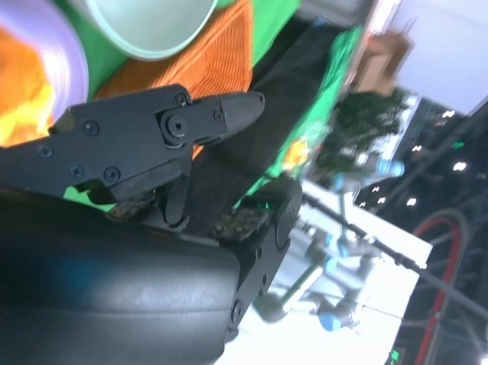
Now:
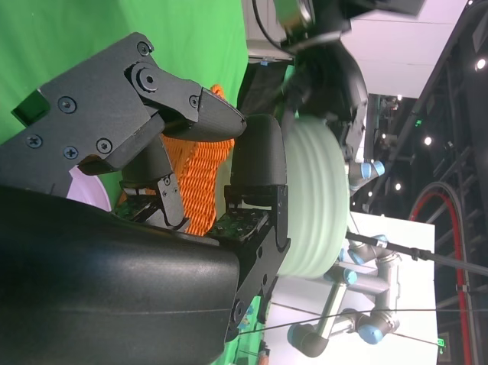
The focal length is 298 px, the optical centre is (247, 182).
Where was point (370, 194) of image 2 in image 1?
[382, 200]
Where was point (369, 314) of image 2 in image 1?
[335, 303]
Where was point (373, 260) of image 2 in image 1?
[359, 257]
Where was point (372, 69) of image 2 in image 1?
[432, 71]
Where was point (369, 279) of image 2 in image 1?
[348, 273]
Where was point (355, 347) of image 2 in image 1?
[311, 327]
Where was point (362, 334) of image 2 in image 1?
[321, 319]
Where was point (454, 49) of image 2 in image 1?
out of view
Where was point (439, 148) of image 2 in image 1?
[469, 177]
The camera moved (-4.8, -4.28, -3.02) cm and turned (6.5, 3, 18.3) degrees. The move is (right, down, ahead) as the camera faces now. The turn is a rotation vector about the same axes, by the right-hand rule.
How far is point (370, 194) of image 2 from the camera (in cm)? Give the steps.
Match in image 1: (382, 200)
Lens distortion: small
Corrected for the turn = (382, 200) rotated by (-6.5, -3, -18.3) degrees = (369, 193)
Disparity in x = 369 - 370 = -1 px, too small to triangulate
Estimated depth ~ 571.7 cm
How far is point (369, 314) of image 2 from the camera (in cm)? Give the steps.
Match in image 1: (335, 303)
Lens distortion: small
Corrected for the turn = (335, 303) rotated by (-6.5, -3, -18.3) degrees = (362, 308)
Disparity in x = 362 - 369 = -7 px, too small to triangulate
Estimated depth ~ 151.0 cm
